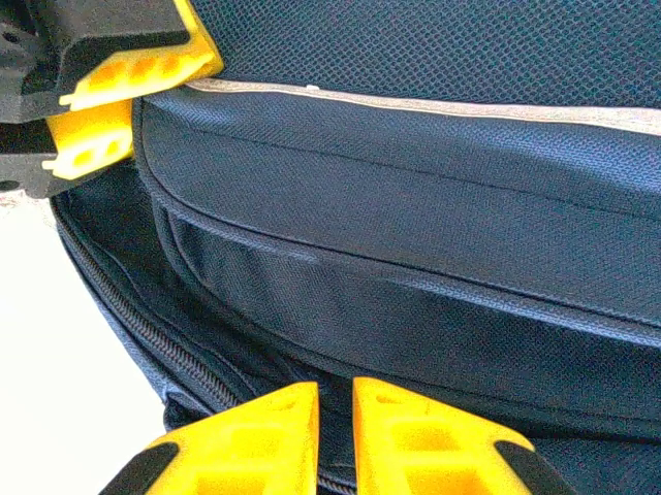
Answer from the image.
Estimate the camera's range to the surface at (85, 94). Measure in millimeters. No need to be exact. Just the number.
90
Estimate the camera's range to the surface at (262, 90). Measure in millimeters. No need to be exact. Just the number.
103
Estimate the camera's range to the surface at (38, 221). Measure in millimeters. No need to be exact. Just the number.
217
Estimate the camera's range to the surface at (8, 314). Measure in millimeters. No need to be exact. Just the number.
217
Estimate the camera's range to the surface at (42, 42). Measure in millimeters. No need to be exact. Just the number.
82
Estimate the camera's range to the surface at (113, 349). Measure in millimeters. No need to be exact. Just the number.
205
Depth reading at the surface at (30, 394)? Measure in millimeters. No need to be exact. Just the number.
210
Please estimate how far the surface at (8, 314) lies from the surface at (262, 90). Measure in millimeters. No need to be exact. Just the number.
209
